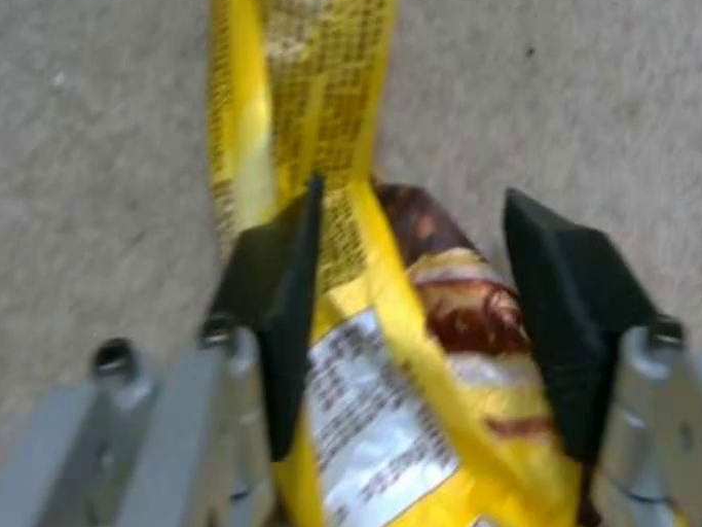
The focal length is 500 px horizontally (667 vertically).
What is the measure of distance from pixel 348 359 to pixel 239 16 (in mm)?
65

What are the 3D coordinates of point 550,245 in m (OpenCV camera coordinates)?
(0.043, -0.003, 0.105)

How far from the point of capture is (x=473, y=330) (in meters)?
0.122

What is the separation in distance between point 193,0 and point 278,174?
0.221 ft

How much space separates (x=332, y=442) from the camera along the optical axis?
11.5 centimetres

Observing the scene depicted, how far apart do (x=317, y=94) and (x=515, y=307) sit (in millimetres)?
63

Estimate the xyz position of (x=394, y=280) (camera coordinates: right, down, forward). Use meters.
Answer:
(0.011, 0.003, 0.125)

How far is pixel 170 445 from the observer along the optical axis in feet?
0.218

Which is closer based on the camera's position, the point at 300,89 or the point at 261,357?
the point at 261,357

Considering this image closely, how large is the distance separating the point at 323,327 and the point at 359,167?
0.112 ft

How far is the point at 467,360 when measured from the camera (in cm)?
12.0

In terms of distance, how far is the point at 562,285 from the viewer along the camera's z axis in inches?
3.87

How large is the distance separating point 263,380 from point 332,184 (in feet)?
0.181

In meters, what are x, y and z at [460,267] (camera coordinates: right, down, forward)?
(0.028, 0.001, 0.127)

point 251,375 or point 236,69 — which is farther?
point 236,69

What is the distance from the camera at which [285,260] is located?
9.9cm

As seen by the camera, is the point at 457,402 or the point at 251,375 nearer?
the point at 251,375

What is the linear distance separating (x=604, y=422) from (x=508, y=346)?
0.100 feet

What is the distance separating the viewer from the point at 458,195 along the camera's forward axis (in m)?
0.153

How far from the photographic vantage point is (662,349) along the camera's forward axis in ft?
0.268

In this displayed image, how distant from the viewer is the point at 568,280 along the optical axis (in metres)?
0.098
